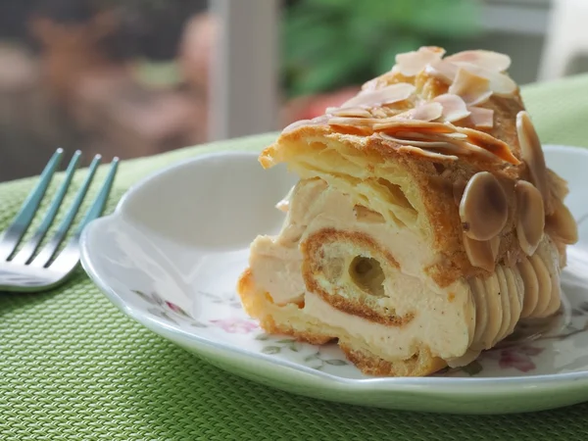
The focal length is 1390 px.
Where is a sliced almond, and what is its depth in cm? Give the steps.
Pixel: (533, 156)
Endpoints: (520, 111), (550, 213)
Apparent size = sqrt((550 - 520)**2 + (213 - 111)**2) = 106 px
Actual size ~ 2.7 cm
Depth = focal length * actual size / apparent size = 1390 * 2.7 / 106 = 35.4 cm
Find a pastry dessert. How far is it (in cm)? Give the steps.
Pixel: (415, 220)
Endpoints: (309, 341), (520, 100)
Apparent size = sqrt((520 - 309)**2 + (341 - 100)**2) = 320 px
Actual size ~ 7.7 cm
Depth = focal length * actual size / apparent size = 1390 * 7.7 / 320 = 33.4 cm
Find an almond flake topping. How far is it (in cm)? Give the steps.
Pixel: (381, 95)
Endpoints: (341, 106), (415, 88)
Apparent size = sqrt((415 - 341)**2 + (106 - 88)**2) = 76 px
Actual size ~ 1.9 cm
Depth = focal length * actual size / apparent size = 1390 * 1.9 / 76 = 34.8 cm
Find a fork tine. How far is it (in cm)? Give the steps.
Pixel: (90, 215)
Endpoints: (61, 270), (118, 158)
Apparent size = sqrt((118 - 61)**2 + (270 - 158)**2) = 126 px
Actual size ~ 3.5 cm
Depth = focal length * actual size / apparent size = 1390 * 3.5 / 126 = 38.6 cm
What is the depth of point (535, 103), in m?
0.487
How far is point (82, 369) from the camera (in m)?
0.327
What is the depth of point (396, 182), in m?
0.320
